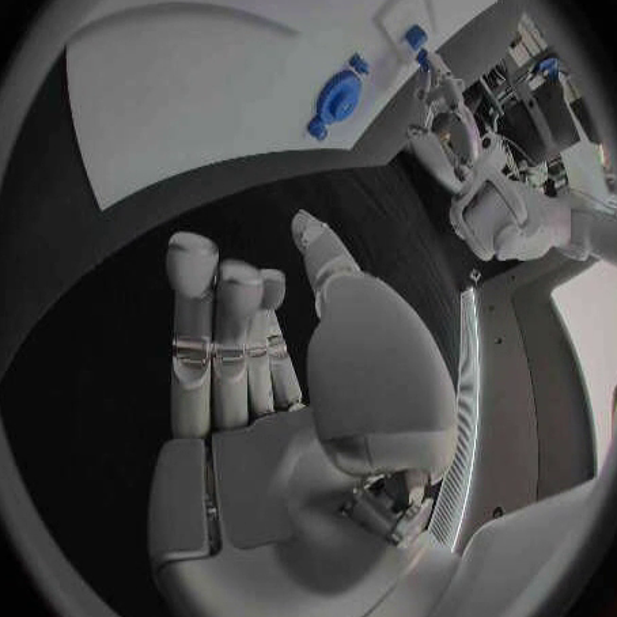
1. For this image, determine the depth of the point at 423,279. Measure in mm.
1402
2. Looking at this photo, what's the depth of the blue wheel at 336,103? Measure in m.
0.159
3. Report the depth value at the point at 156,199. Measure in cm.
13.0
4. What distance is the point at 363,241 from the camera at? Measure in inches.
41.0
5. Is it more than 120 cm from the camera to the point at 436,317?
Yes.
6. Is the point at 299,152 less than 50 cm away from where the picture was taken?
Yes.
